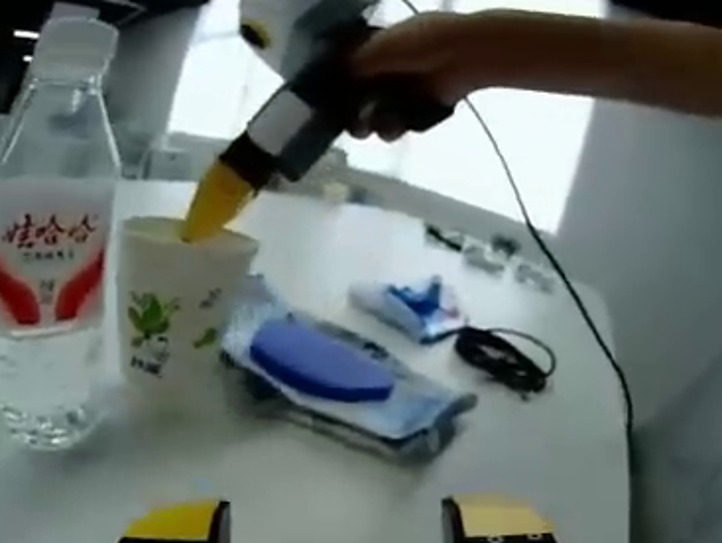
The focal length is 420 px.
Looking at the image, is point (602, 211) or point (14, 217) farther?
point (602, 211)

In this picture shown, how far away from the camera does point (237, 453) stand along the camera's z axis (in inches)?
7.00

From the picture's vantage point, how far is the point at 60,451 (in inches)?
5.25

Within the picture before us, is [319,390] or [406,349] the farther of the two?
[406,349]

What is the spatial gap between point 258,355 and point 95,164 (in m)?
0.17

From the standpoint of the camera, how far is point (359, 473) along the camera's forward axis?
0.628 feet

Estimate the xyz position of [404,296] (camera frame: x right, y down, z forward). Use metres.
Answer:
(0.045, 0.025, 0.430)

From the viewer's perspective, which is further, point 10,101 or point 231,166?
point 10,101

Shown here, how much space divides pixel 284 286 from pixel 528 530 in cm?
39.3

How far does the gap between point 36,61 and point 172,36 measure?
16.257 feet

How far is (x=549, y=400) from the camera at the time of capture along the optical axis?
0.35 metres

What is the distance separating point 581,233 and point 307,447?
2416 mm

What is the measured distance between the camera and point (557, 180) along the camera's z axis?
2.26 meters

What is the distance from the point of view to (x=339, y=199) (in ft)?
5.11

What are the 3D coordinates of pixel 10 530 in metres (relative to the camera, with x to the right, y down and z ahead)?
(-0.124, 0.088, 0.086)

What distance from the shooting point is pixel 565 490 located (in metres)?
0.22

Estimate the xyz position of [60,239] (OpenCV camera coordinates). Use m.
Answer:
(-0.100, -0.014, 0.114)

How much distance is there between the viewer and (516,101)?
2.35 m

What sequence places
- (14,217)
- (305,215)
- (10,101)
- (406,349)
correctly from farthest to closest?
(10,101), (305,215), (406,349), (14,217)

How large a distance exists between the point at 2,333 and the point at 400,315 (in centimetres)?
34.5

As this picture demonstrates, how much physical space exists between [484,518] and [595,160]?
2.57m

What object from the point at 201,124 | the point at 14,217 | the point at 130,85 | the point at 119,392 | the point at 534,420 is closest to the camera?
the point at 14,217

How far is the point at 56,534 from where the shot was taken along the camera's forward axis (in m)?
0.10
